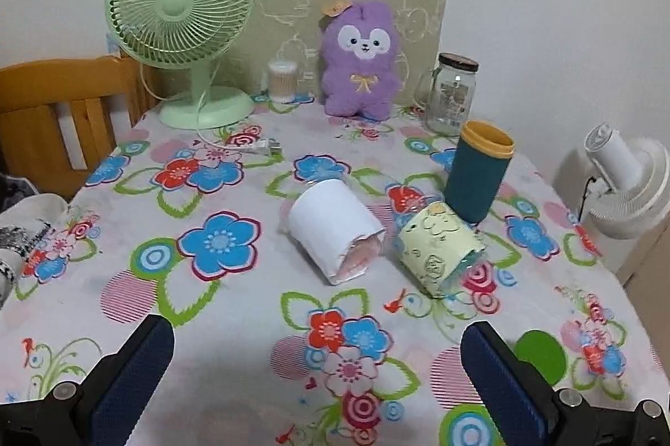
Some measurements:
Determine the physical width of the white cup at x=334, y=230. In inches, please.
2.5
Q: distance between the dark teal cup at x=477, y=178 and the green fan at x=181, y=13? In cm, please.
41.9
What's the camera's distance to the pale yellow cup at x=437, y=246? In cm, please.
26.9
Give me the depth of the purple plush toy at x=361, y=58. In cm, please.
53.3
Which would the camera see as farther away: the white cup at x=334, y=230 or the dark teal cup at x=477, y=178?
dark teal cup
